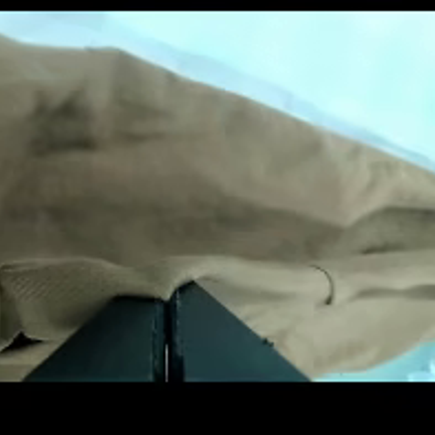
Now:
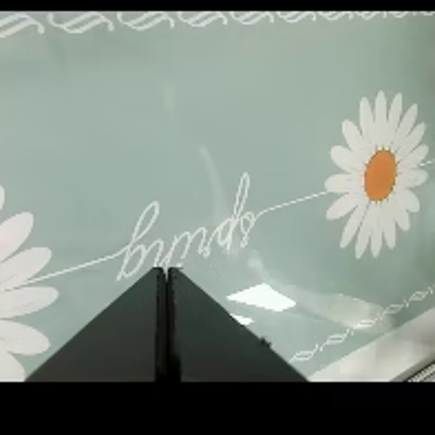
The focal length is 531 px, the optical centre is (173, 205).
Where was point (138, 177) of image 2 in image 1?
out of view
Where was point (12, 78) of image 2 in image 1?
out of view
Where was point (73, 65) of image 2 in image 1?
out of view
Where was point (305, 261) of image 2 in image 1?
out of view
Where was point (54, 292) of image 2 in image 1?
out of view
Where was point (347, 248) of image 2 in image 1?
out of view
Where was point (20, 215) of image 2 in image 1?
out of view
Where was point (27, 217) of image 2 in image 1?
out of view
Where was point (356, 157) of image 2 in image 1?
out of view
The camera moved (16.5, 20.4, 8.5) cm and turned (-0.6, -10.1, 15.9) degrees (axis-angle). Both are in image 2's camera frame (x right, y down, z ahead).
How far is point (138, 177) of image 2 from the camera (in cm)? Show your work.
In image 1: out of view, so can't triangulate
Depth by eye ≈ 27.4 cm
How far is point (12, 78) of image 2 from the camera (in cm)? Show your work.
In image 1: out of view, so can't triangulate
Depth by eye ≈ 23.1 cm
